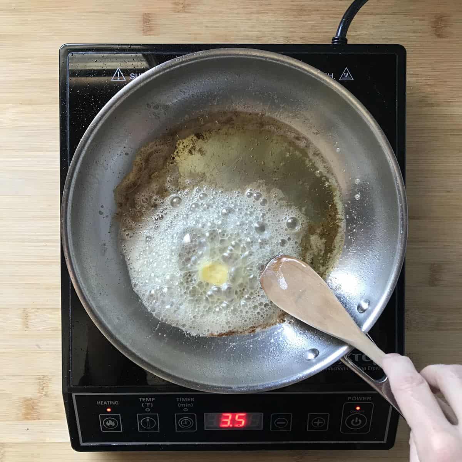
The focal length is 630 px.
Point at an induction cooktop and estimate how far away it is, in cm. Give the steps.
Location: (203, 415)
Edge pixels: (215, 448), (220, 46)
Size in pixels = √((220 − 215)² + (448 − 46)²) = 402 px
True size ≈ 33.5 cm
Depth = focal length × true size ÷ size in pixels = 630 × 33.5 ÷ 402 = 52.5 cm
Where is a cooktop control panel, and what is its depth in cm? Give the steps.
Location: (229, 417)
Edge pixels: (77, 420), (389, 417)
Size in pixels = √((389 − 77)² + (420 − 417)²) = 312 px
True size ≈ 26.2 cm
Depth = focal length × true size ÷ size in pixels = 630 × 26.2 ÷ 312 = 52.9 cm
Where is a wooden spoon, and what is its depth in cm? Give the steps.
Location: (321, 309)
Edge pixels: (268, 263), (455, 422)
Size in pixels = √((455 − 268)² + (422 − 263)²) = 245 px
True size ≈ 19.4 cm
Depth = focal length × true size ÷ size in pixels = 630 × 19.4 ÷ 245 = 49.9 cm
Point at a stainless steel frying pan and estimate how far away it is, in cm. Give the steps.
Location: (276, 101)
Edge pixels: (110, 339), (350, 94)
Size in pixels = √((350 − 110)² + (339 − 94)²) = 343 px
True size ≈ 28.0 cm
Depth = focal length × true size ÷ size in pixels = 630 × 28.0 ÷ 343 = 51.4 cm
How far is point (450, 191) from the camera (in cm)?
56.6
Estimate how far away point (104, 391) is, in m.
0.524
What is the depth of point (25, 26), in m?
0.562
